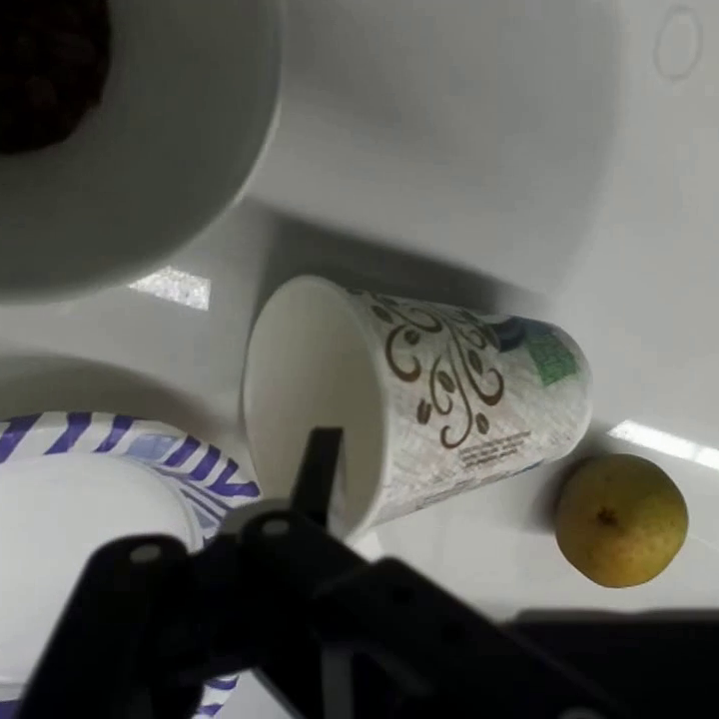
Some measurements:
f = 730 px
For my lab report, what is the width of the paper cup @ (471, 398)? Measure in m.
Around 0.075 metres across.
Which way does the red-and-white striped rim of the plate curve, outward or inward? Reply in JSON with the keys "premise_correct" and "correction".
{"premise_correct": false, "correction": "The stripes on the plate's rim are purple and white, not red and white."}
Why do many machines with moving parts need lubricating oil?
Oil reduces friction between the moving parts, which limits wear and heat.
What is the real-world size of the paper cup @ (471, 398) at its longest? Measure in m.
around 0.128 metres
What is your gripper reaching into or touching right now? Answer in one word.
Cup
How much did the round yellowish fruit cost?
I can't tell what the fruit cost from a photo.
